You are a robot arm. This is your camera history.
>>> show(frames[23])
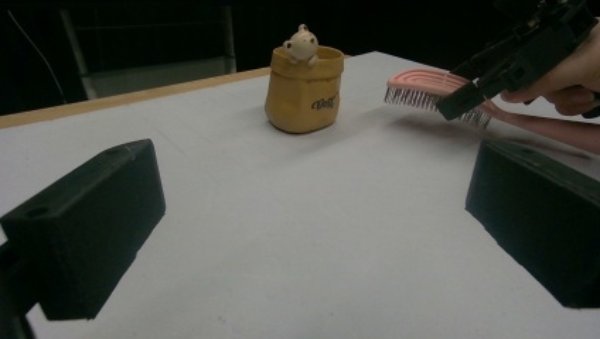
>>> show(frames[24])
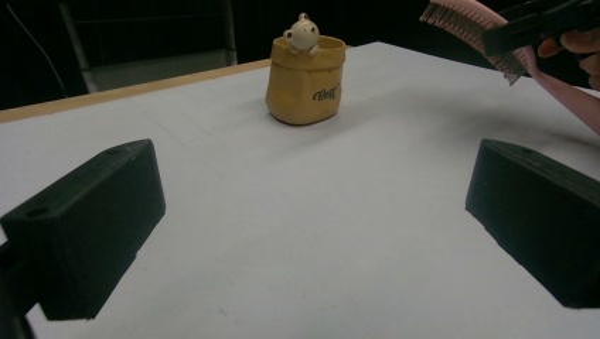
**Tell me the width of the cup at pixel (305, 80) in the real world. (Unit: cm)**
Around 7.3 centimeters across.

